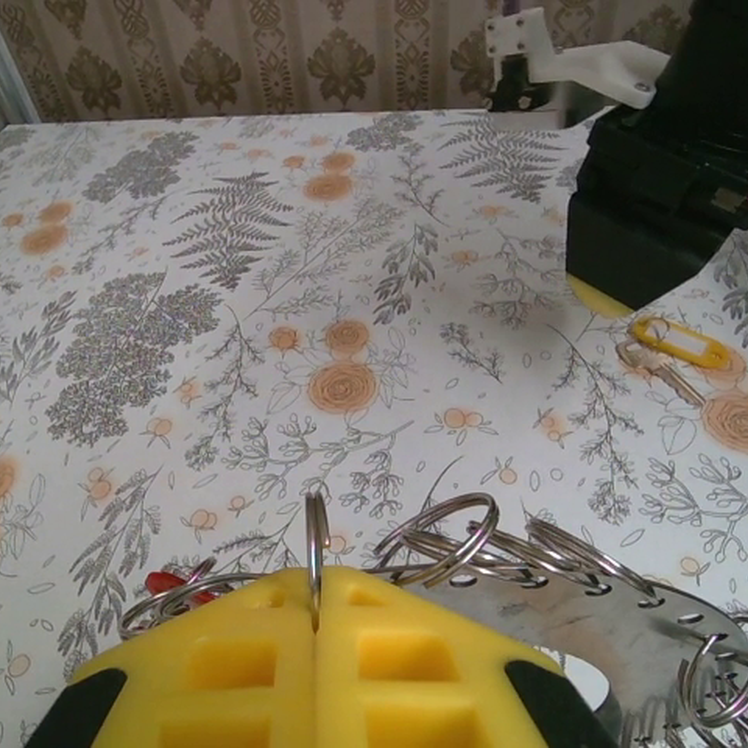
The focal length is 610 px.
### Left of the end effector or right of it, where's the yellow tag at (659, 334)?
right

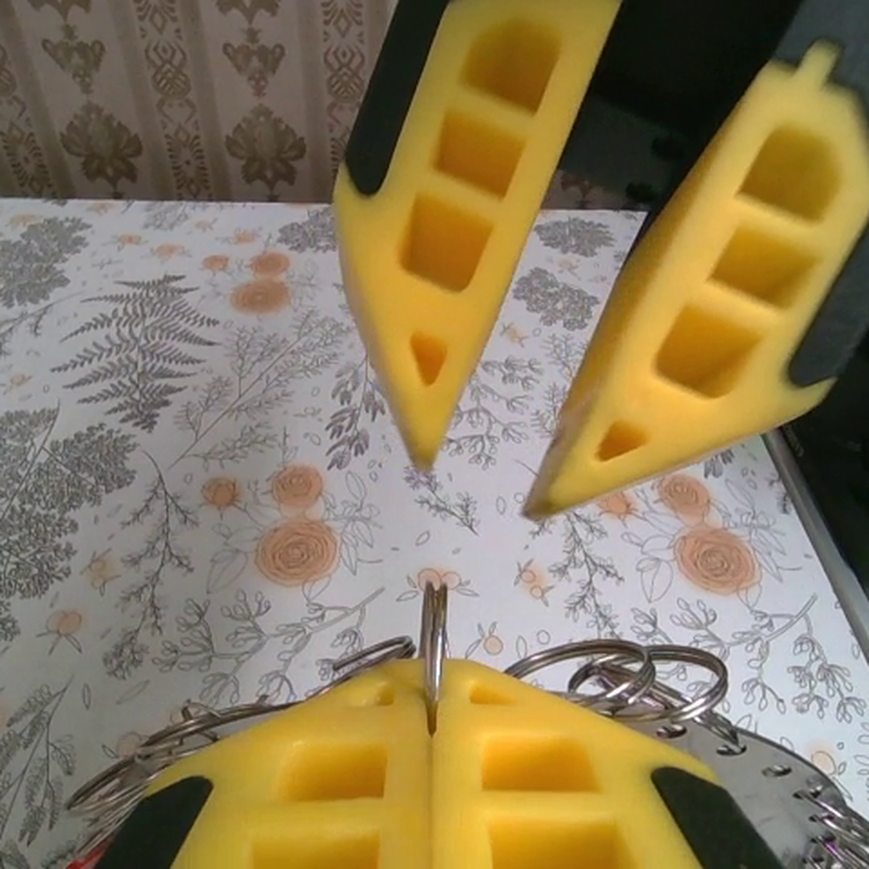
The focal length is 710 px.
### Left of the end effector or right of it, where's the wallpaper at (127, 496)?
left

